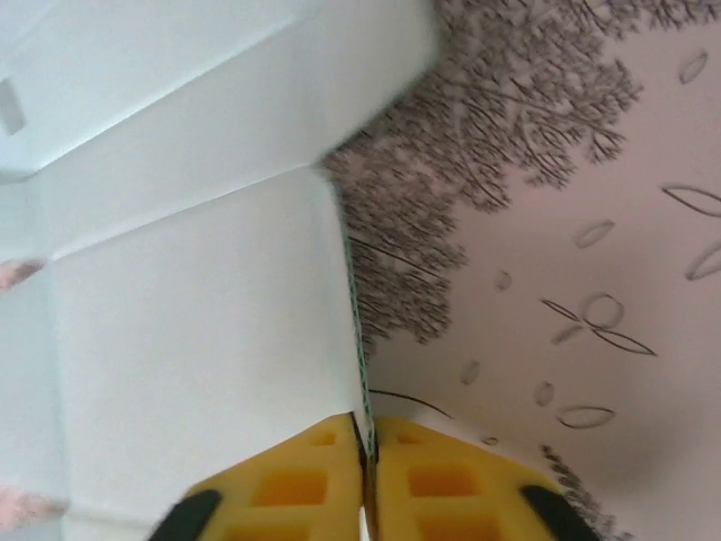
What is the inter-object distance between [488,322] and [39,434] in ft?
0.675

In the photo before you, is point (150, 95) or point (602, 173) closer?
point (602, 173)

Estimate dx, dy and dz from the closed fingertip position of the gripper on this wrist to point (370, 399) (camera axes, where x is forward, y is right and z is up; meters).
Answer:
(0.016, 0.000, 0.003)

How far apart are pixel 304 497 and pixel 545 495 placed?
37mm

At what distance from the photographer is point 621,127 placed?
0.271ft

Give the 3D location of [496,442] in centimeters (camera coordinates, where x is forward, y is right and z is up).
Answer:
(9.4, 2.8, -3.7)

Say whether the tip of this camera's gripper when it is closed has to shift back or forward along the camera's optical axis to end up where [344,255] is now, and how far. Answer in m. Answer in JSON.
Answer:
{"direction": "forward", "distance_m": 0.022}

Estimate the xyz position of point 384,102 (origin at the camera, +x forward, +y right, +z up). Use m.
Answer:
(0.108, 0.005, 0.041)

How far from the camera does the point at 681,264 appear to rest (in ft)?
0.256

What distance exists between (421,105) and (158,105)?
10.4 centimetres

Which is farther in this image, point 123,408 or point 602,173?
point 123,408

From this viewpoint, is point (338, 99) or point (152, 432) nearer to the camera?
point (338, 99)

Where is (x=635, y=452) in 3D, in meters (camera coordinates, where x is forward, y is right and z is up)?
(0.081, 0.051, -0.034)

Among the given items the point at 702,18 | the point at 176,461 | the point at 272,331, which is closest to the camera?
the point at 702,18

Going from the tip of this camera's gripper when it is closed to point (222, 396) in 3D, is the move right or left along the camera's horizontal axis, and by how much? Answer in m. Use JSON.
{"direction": "left", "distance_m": 0.046}

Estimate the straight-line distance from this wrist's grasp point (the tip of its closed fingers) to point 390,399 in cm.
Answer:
1.5

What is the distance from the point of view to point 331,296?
119 mm

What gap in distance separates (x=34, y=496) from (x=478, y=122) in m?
0.237

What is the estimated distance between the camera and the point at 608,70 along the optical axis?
0.084 m

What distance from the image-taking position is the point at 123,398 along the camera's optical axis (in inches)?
6.53

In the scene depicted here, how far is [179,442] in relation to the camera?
0.493 feet

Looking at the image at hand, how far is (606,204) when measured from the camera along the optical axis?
0.275ft

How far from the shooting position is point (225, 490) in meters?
0.062

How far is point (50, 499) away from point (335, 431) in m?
0.182

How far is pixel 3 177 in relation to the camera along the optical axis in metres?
0.198

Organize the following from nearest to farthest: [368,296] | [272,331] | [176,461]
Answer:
[368,296] → [272,331] → [176,461]
